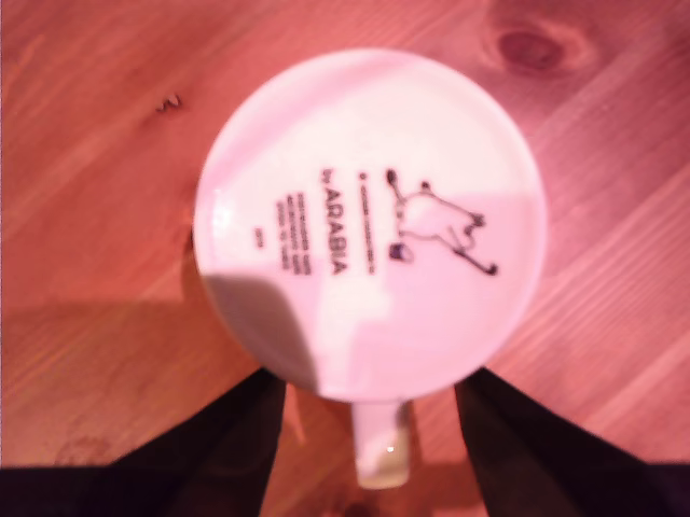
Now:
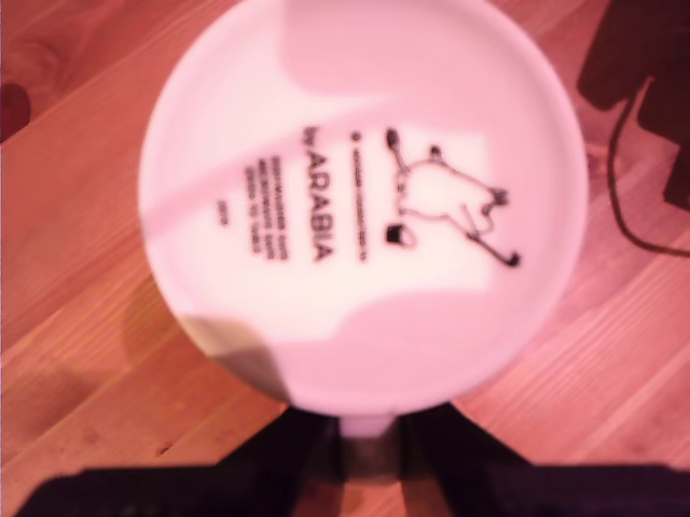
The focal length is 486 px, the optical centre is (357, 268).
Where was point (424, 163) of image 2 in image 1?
moved
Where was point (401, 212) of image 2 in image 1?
moved
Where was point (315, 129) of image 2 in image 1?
moved
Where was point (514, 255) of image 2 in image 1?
moved
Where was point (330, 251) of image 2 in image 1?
moved
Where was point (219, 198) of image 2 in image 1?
moved
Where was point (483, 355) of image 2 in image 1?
moved
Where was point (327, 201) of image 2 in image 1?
moved
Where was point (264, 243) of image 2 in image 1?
moved
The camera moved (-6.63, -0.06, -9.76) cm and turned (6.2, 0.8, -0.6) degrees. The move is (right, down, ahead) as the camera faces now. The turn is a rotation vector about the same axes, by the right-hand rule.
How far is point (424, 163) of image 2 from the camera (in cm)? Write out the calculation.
Same point in image 1: it moved, so can't triangulate
Estimated depth ≈ 8.3 cm
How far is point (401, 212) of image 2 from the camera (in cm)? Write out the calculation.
Same point in image 1: it moved, so can't triangulate
Estimated depth ≈ 8.2 cm
